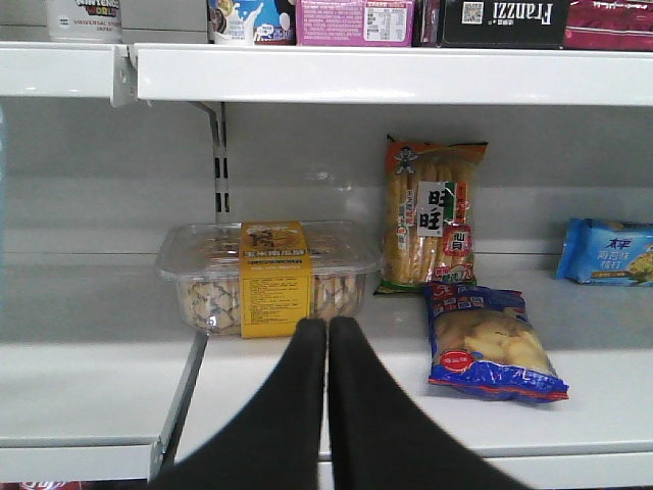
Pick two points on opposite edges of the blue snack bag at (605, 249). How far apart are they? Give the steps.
Actual size ≈ 8.9 cm
Opposite edges: (604, 283), (606, 219)
Size in pixels = √((606 − 604)² + (283 − 219)²) = 64 px
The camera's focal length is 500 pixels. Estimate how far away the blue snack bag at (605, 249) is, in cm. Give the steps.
Distance from the camera = focal length × actual size / size in pixels = 500 × 8.9 / 64 = 69.5 cm
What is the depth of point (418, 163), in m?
0.656
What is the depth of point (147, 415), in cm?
44.2
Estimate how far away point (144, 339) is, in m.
0.555
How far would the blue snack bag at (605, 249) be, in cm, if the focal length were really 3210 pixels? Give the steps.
Distance from the camera = focal length × actual size / size in pixels = 3210 × 8.9 / 64 = 446.4 cm
